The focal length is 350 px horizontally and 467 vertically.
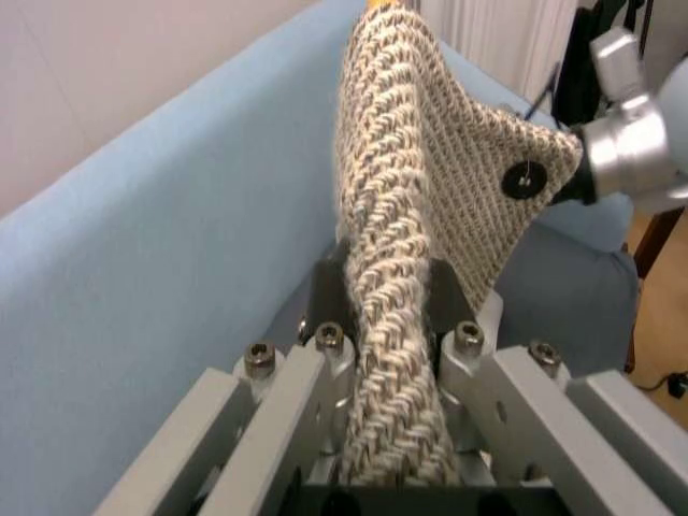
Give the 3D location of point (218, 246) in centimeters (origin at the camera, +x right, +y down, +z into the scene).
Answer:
(-23.4, -2.0, 67.1)

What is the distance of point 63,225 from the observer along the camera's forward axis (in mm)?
487

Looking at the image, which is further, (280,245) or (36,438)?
(280,245)

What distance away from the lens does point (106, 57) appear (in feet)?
1.893

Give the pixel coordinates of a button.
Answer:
(524,178)

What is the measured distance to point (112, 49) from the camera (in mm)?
579

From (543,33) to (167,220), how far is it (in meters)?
1.059

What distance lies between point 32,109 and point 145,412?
1.345 ft

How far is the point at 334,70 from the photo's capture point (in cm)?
79.0

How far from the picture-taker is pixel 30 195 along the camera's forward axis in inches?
21.54

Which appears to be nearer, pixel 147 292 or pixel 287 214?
pixel 147 292

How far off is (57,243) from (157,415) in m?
0.298

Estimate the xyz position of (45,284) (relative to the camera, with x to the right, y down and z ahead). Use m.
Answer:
(-0.401, 0.024, 0.470)

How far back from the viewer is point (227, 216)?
0.670 metres

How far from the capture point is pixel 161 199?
569 millimetres

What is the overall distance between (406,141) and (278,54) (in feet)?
2.245

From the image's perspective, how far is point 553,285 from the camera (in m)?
0.652
